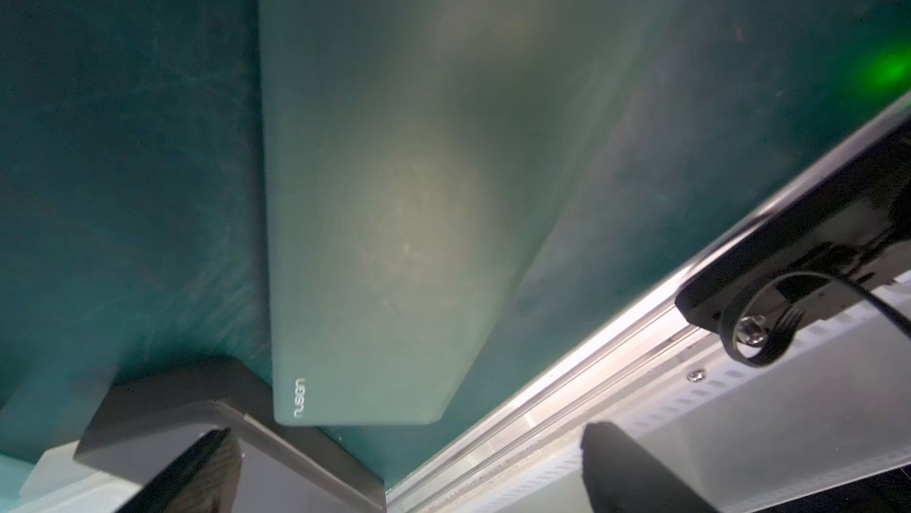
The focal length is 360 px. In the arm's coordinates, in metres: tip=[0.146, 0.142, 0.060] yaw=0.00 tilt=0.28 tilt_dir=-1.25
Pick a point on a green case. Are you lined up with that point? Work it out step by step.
Green case: at (378, 193)
Going straight down, the gripper lands at: (395, 341)
Error right in the image: about -0.003 m
Error up in the image: about 0.054 m
Image right, in the arm's axes = (cos(yaw), sin(yaw)) = (cos(0.00), sin(0.00)) = (1.000, 0.000)
Image up, in the arm's axes = (-sin(yaw), cos(yaw)) = (0.000, 1.000)
Move = error right * image right + error up * image up = -0.003 * (1.000, 0.000) + 0.054 * (0.000, 1.000) = (-0.003, 0.054) m
Target = tip + move = (0.146, 0.142) + (-0.003, 0.054) = (0.143, 0.196) m
Distance to move = sqrt((-0.003)^2 + 0.054^2) = 0.054 m
Lined up (within 0.02 m)? 0.054 >= 0.02, so no
